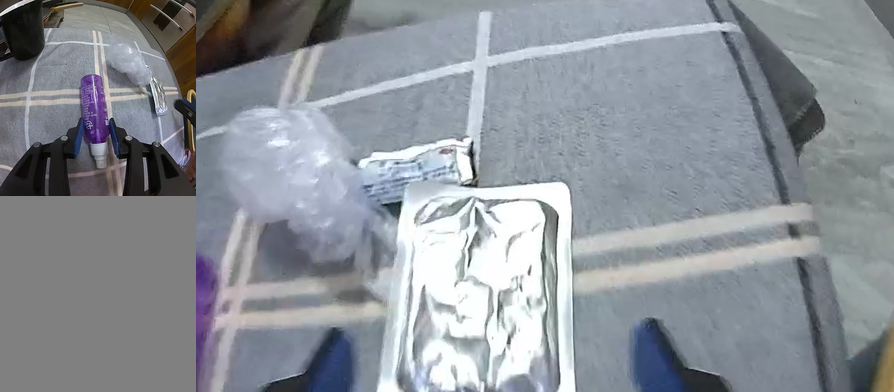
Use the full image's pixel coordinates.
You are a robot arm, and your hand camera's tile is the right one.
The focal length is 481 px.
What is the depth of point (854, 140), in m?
0.427
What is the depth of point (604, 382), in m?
0.155
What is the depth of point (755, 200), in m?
0.173
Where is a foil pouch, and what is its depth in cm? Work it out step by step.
Pixel: (480, 308)
Opposite edges: (388, 306), (572, 306)
Span in pixels = 572 - 388 = 184 px
Real span ≈ 6.8 cm
Depth = focal length × real span / span in pixels = 481 × 6.8 / 184 = 17.8 cm
